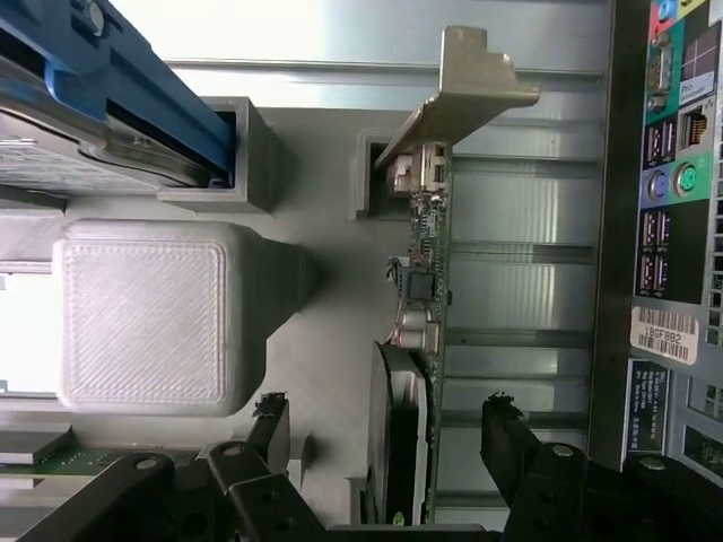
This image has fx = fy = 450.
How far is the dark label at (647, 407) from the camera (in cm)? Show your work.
True size: about 1.6 cm
Edge pixels: (629, 406), (666, 408)
Size in the image = sqrt((666 - 629)^2 + (408 - 406)^2) = 37 px
Distance from the camera = focal length * true size / size in the image = 450 * 1.6 / 37 = 19.5 cm
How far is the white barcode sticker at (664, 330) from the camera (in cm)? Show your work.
True size: about 1.7 cm
Edge pixels: (661, 354), (668, 312)
Size in the image = sqrt((668 - 661)^2 + (354 - 312)^2) = 43 px
Distance from the camera = focal length * true size / size in the image = 450 * 1.7 / 43 = 17.8 cm
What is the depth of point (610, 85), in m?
0.186
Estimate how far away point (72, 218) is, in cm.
20.0
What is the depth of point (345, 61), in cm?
20.2
